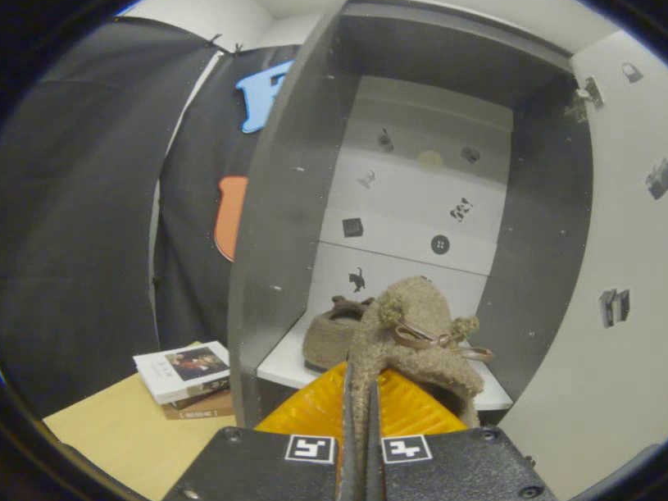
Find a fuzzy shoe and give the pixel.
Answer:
[418, 339]

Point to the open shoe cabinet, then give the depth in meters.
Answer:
(283, 207), 0.302 meters

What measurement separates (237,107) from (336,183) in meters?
0.57

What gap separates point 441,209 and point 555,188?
0.793ft

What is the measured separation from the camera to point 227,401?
497 mm

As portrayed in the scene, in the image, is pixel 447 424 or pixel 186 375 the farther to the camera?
pixel 186 375

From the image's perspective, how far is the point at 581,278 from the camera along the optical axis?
19.5 centimetres

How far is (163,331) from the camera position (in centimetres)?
81.6

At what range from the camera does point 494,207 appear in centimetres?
46.8

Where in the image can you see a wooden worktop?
(127, 437)

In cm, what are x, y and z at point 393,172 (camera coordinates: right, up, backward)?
(11.6, 18.1, -50.1)

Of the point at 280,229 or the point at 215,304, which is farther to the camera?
the point at 215,304

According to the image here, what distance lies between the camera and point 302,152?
12.49 inches

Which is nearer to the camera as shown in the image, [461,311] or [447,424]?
[447,424]

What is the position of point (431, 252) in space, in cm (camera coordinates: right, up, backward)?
(19.2, -0.5, -49.7)

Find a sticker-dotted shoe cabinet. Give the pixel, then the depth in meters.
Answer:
(414, 199), 0.498 meters

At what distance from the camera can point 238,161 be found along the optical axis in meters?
0.73

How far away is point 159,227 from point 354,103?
2.500ft

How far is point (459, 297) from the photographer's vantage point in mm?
491

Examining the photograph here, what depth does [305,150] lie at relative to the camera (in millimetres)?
323

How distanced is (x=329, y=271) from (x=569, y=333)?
44.0 cm
